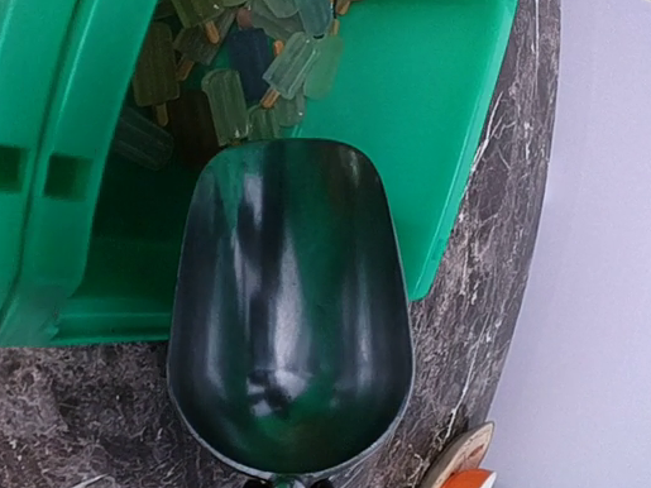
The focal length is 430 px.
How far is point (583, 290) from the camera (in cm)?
47.3
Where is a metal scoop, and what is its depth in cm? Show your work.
Location: (290, 352)
Edges: (170, 350), (411, 350)
Apparent span = 411 - 170 = 241 px
Physical span ≈ 5.5 cm
Distance = focal length × physical span / apparent span = 430 × 5.5 / 241 = 9.8 cm
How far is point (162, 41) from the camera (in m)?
0.122
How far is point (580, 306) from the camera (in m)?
0.482
